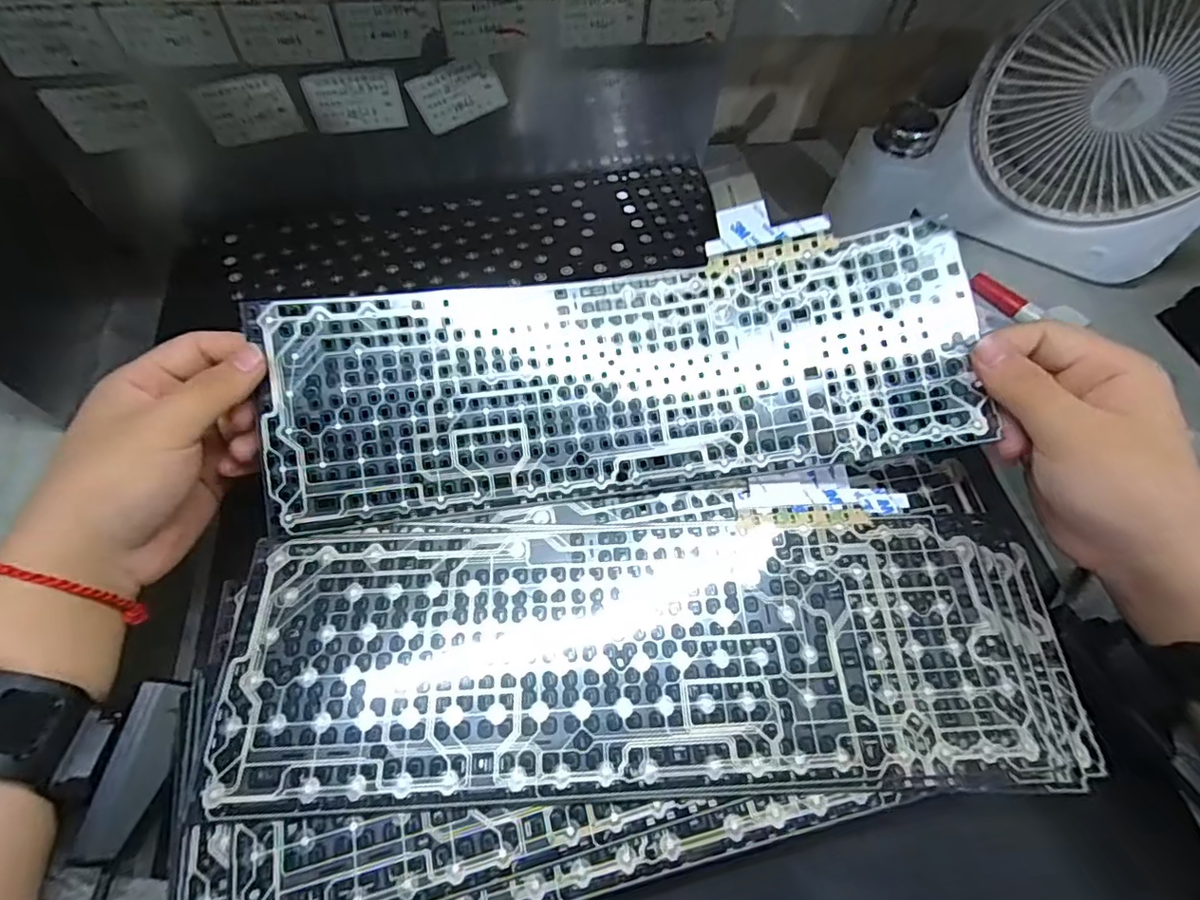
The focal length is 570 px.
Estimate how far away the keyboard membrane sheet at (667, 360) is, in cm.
29.9
